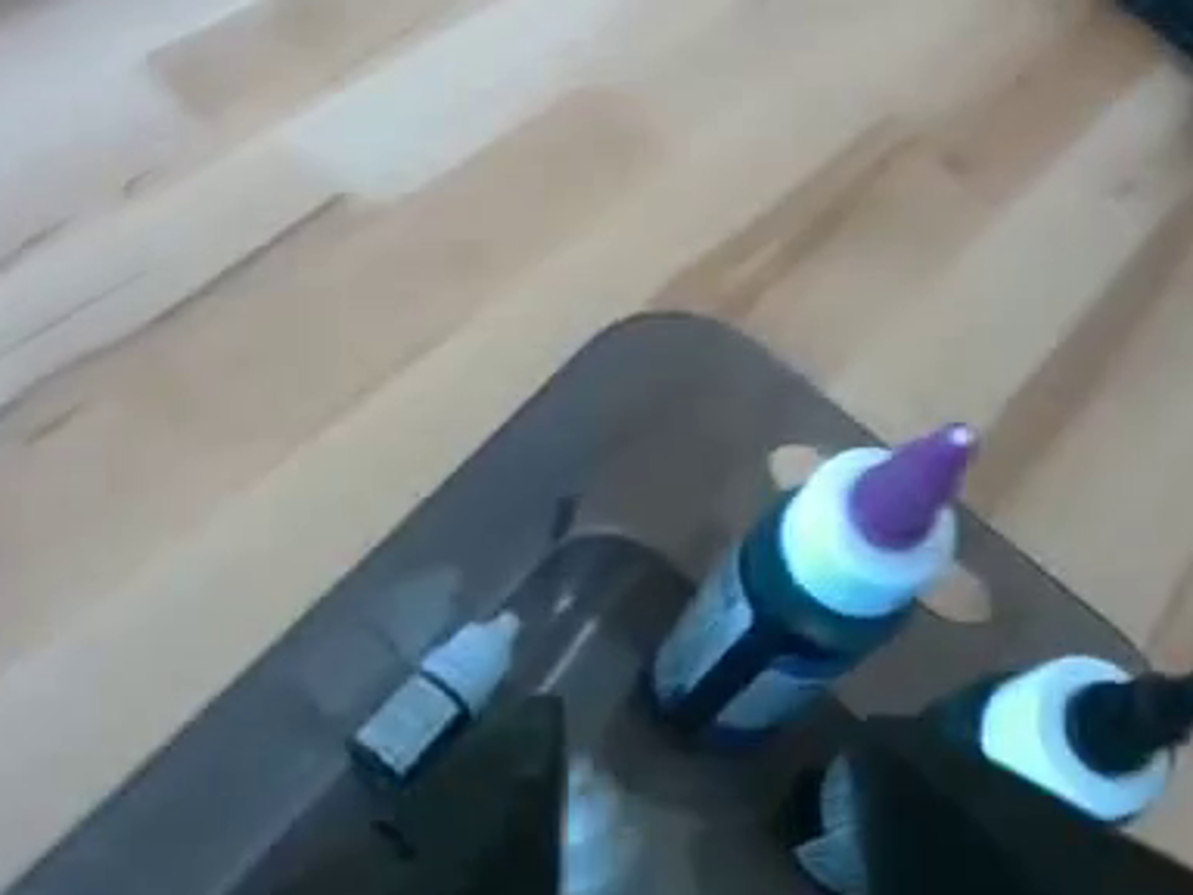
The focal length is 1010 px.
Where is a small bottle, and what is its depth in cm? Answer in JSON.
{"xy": [799, 604], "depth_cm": 19.3}
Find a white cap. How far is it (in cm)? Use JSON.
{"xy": [470, 663], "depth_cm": 24.3}
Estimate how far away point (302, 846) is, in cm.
23.1
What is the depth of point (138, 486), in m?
0.26
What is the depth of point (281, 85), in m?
0.32
